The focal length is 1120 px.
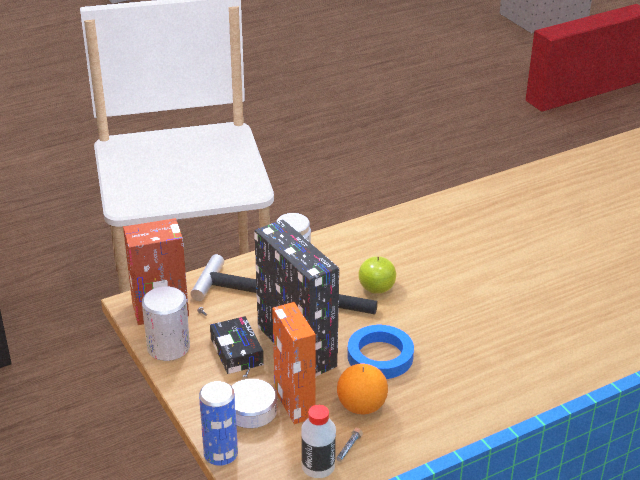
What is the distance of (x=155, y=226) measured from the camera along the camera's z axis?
1.938 m

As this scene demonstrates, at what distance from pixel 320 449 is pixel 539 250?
725mm

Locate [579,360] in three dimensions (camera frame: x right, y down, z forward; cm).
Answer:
(44.5, 20.6, 192.3)

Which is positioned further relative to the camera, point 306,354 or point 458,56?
point 458,56

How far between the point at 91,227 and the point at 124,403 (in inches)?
32.38

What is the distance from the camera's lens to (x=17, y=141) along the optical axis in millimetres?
4005

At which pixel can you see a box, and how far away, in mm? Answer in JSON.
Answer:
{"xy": [236, 344], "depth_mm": 1901}

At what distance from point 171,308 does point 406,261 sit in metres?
0.508

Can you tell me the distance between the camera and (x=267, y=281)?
74.36 inches

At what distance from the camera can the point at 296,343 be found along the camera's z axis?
169.7cm

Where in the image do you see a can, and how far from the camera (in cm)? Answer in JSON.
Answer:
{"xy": [166, 323], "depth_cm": 186.2}

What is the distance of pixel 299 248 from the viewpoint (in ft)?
5.978

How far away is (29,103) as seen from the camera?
422.8 centimetres

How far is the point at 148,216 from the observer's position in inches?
111.71

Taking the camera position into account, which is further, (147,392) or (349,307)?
(147,392)

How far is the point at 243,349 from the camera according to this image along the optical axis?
189.1 centimetres

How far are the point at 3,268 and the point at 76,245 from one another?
0.233 m

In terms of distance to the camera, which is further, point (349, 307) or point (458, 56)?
point (458, 56)

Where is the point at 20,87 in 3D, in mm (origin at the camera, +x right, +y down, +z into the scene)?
(-1155, -588, 4329)
